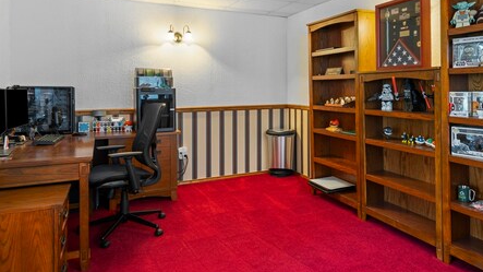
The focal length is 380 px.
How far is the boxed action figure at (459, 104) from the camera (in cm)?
285.2
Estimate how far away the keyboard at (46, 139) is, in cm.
361.5
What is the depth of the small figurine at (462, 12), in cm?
287.1
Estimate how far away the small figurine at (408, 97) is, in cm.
347.9
